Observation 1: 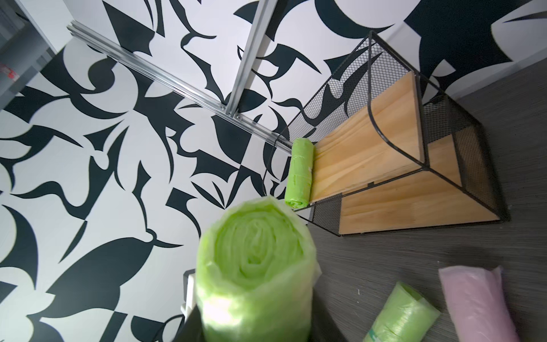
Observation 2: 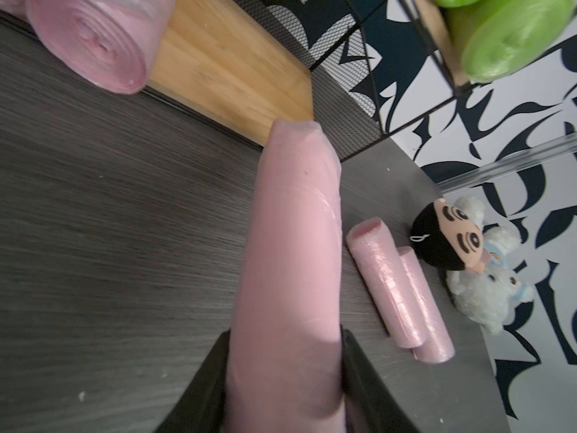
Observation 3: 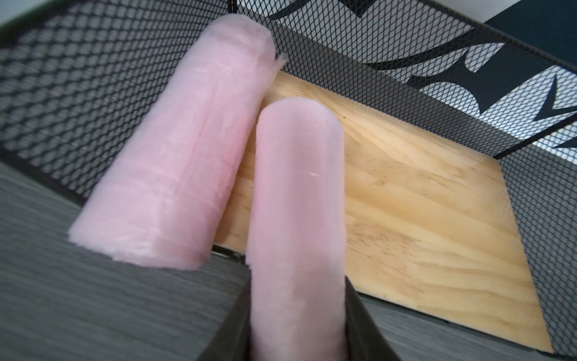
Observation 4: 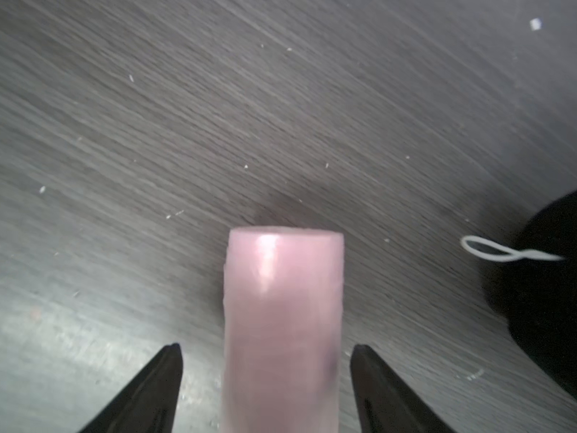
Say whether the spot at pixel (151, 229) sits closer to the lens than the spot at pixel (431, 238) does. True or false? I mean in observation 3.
true
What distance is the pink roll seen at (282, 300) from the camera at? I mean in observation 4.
From where the picture was taken, the pink roll seen at (282, 300) is about 3.1 inches away.
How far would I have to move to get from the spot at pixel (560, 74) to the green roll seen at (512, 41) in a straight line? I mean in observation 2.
The green roll seen at (512, 41) lies at a distance from the spot at pixel (560, 74) of about 23.3 inches.
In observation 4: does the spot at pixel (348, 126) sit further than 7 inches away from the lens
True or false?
false
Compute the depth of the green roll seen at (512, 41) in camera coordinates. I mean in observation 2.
The camera sees the green roll seen at (512, 41) at a depth of 5.4 inches.
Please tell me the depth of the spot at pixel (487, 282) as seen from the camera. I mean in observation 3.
The spot at pixel (487, 282) has a depth from the camera of 5.7 inches.
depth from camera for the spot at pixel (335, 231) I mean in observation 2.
In camera coordinates, the spot at pixel (335, 231) has a depth of 3.8 inches.
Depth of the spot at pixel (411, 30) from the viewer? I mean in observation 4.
Measured from the camera, the spot at pixel (411, 30) is 5.7 inches away.
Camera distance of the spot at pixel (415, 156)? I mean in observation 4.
Measured from the camera, the spot at pixel (415, 156) is 5.7 inches away.
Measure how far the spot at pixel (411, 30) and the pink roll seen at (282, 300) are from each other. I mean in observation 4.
The direct distance between the spot at pixel (411, 30) and the pink roll seen at (282, 300) works out to 6.2 inches.
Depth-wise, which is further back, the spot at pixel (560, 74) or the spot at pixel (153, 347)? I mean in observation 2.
Comparing how far the spot at pixel (560, 74) and the spot at pixel (153, 347) are from the camera, the farther is the spot at pixel (560, 74).
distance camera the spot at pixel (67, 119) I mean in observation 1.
The spot at pixel (67, 119) lies at roughly 21.8 inches from the camera.
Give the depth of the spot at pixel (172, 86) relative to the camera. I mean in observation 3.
The distance from the camera to the spot at pixel (172, 86) is 3.9 inches.
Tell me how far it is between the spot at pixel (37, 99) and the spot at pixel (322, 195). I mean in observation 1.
A straight line from the spot at pixel (37, 99) to the spot at pixel (322, 195) would be 31.6 inches long.
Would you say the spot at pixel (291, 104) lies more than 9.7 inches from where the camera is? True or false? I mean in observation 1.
true
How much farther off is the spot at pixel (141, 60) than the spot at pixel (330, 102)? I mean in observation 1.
The front-to-back separation from the spot at pixel (330, 102) back to the spot at pixel (141, 60) is 4.2 inches.
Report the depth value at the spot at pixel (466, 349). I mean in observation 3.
The camera's distance to the spot at pixel (466, 349) comes out to 5.3 inches.
